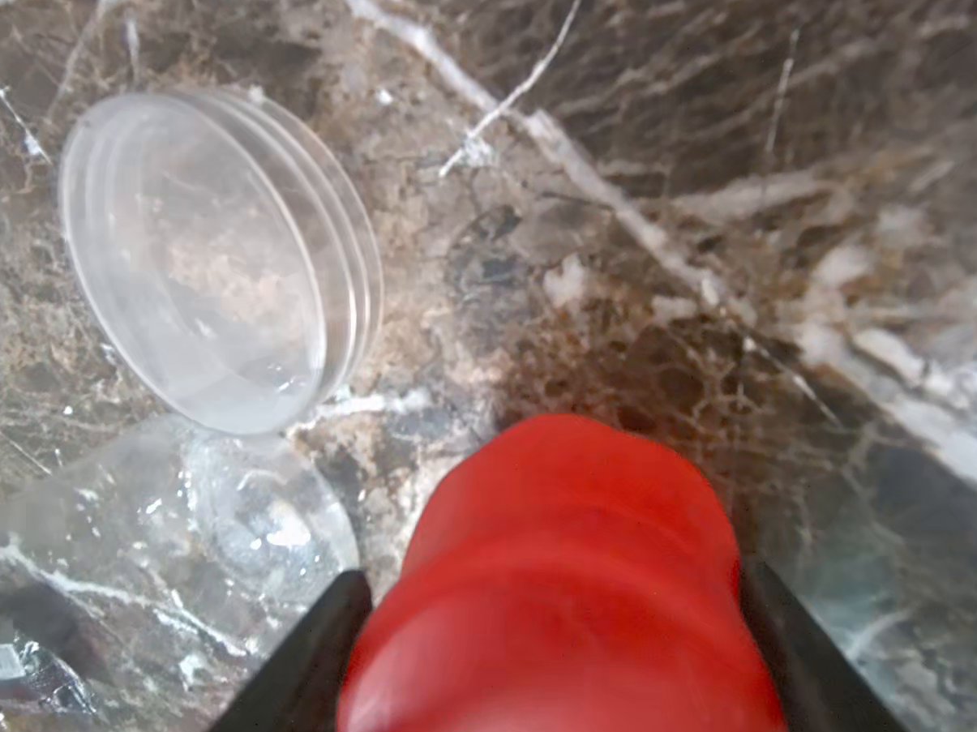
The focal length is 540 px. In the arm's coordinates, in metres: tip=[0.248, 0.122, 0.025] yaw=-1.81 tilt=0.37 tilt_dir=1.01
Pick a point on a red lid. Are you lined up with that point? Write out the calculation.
Red lid: pixel (563, 604)
Spot straight below the gripper: (589, 524)
Offset right in the picture ≈ 0.009 m, after correcting for the viewing angle (in raw pixels, the point is left of the landing spot)
Offset up in the picture ≈ 0.024 m, after correcting for the viewing angle (in raw pixels, the point is below the landing spot)
Picture right, in the arm's axes = (cos(yaw), sin(yaw)) = (cos(-1.81), sin(-1.81)) = (-0.237, -0.972)
Picture up, in the arm's axes = (-sin(yaw), cos(yaw)) = (0.972, -0.237)
Move = offset right × picture right + offset up × picture up = 0.009 × (-0.237, -0.972) + 0.024 × (0.972, -0.237) = (0.021, -0.014) m
Target = tip + move = (0.248, 0.122) + (0.021, -0.014) = (0.269, 0.108) m
Length of the move = √(0.021² + (-0.014)²) = 0.025 m
Lined up (within 0.02 m)? 0.025 ≥ 0.02, so no
